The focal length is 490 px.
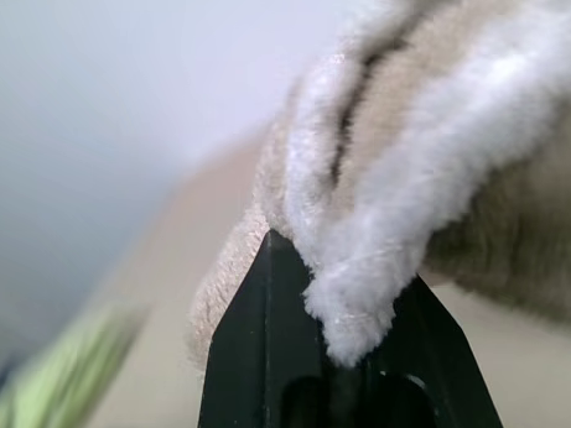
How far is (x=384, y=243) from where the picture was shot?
0.061 meters

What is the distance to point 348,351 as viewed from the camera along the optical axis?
0.062m

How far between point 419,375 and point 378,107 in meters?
0.035

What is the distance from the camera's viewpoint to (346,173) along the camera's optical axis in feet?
0.218

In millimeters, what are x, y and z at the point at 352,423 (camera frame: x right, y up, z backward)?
(9, -27, -65)

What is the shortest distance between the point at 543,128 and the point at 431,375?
32mm

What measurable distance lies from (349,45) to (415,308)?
0.038m

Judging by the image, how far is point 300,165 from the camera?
2.71 inches

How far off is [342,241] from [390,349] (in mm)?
15

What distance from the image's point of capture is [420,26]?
6.8 cm

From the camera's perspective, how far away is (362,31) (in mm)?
69

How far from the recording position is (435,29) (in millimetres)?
67

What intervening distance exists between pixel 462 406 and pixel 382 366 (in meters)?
0.010

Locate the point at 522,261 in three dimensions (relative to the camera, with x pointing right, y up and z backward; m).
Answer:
(0.032, -0.006, -0.067)

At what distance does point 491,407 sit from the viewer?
0.060 meters

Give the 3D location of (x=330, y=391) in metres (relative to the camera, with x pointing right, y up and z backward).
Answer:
(0.006, -0.022, -0.062)

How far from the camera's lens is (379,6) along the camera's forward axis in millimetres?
67
